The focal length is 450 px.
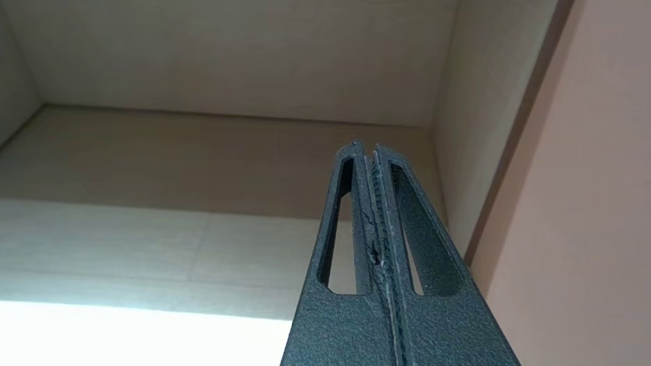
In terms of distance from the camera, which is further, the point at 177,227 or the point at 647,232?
the point at 177,227

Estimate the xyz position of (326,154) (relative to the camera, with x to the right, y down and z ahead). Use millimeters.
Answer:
(5, -76, 1188)

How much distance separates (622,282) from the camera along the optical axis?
420 mm

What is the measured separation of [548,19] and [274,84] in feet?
2.63

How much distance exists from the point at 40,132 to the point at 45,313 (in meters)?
0.60

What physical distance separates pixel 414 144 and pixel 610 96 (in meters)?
0.79

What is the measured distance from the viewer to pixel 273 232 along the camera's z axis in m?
1.01

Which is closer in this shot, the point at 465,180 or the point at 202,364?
the point at 202,364

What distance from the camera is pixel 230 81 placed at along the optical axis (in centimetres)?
124.1

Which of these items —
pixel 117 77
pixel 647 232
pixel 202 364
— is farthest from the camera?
pixel 117 77

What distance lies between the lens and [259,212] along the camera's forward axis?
105.2 centimetres

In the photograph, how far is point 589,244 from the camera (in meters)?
0.48

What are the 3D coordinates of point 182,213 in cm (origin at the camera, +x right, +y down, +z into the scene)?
(-32.9, 6.9, 104.5)

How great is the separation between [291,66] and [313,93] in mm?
98

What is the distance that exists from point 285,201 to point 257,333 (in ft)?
1.10

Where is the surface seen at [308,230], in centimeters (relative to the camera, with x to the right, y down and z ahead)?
(-3.8, 10.5, 102.0)

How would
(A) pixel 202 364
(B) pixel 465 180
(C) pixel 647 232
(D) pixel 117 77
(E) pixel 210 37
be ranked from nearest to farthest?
(C) pixel 647 232 → (A) pixel 202 364 → (B) pixel 465 180 → (E) pixel 210 37 → (D) pixel 117 77

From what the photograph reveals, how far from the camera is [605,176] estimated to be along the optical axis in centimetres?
45.8

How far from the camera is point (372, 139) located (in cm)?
123.6

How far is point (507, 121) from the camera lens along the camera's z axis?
68.7 centimetres

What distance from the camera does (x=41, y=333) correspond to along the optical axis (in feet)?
2.73

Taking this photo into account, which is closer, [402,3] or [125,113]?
[402,3]

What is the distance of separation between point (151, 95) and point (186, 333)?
738mm
